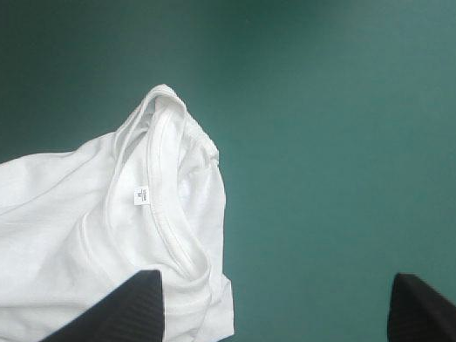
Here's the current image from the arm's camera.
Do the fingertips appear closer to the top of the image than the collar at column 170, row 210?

no

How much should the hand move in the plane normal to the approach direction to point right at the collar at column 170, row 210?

left by 9.1 cm, down by 7.7 cm

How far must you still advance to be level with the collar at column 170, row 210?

24.2 cm

